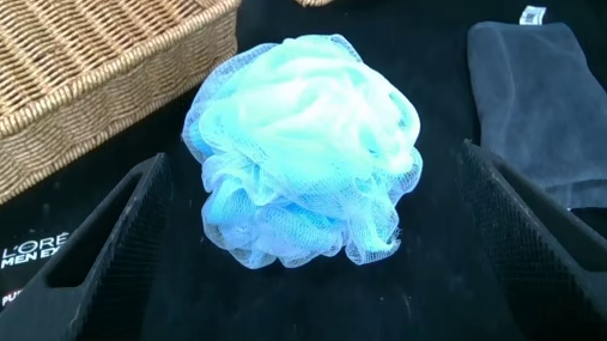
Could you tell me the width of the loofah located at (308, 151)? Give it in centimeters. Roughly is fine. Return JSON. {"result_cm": 13}
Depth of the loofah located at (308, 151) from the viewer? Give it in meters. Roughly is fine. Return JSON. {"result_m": 0.19}
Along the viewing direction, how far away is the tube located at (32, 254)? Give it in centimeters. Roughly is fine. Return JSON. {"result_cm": 24}
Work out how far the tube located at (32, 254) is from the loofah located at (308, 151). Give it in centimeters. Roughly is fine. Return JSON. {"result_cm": 18}
